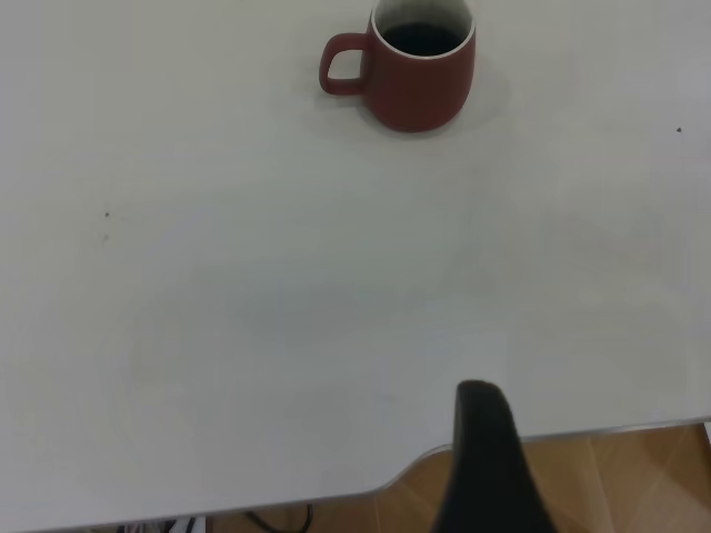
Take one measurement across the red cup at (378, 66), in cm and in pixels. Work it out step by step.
True size: about 12.2 cm
Endpoints: (320, 66), (473, 66)
Apparent size = 473 - 320 = 153 px
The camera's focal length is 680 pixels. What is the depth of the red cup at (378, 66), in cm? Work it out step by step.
Distance = focal length * true size / apparent size = 680 * 12.2 / 153 = 54.2 cm
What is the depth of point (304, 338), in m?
0.500
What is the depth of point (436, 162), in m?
0.566
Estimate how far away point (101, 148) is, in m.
0.567
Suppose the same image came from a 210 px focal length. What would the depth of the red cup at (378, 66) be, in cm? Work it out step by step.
Distance = focal length * true size / apparent size = 210 * 12.2 / 153 = 16.7 cm
